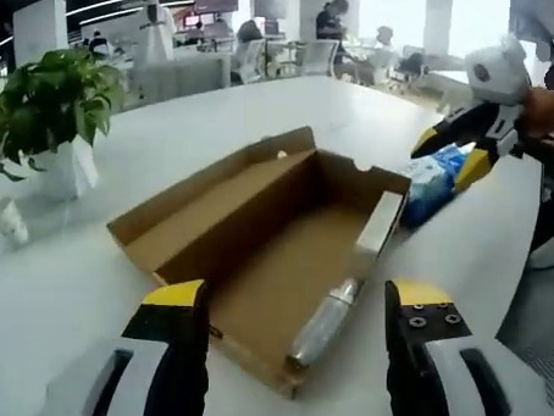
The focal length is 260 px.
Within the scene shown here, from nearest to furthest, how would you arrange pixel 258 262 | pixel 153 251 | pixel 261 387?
pixel 261 387 → pixel 153 251 → pixel 258 262

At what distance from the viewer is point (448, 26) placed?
3016 mm

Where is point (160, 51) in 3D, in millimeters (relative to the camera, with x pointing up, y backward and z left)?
(1477, -2007, 1178)

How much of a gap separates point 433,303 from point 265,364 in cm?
12.2

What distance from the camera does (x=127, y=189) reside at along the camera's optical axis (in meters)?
0.456

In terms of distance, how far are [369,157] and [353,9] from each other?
18.858 feet

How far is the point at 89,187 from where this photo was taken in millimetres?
456

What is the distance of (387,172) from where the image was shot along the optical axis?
12.94 inches

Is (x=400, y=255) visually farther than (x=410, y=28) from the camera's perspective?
No

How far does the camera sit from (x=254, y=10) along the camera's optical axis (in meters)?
2.973

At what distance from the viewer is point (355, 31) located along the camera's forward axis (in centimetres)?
438.4

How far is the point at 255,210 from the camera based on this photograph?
0.308 metres

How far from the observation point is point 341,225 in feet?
1.231

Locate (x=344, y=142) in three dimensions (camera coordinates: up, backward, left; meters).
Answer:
(0.158, -0.600, -0.165)

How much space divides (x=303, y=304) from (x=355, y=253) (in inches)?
3.23

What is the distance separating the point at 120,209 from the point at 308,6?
6983mm

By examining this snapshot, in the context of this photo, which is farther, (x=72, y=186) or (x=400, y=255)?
(x=72, y=186)

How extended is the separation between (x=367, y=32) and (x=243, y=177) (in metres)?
5.581

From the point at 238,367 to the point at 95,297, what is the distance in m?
0.210

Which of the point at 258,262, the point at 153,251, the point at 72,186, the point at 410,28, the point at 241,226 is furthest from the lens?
the point at 410,28

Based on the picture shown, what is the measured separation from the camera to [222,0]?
2.459 m

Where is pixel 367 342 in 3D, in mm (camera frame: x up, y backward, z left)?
(-147, -238, -93)

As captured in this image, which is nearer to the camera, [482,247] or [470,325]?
[470,325]
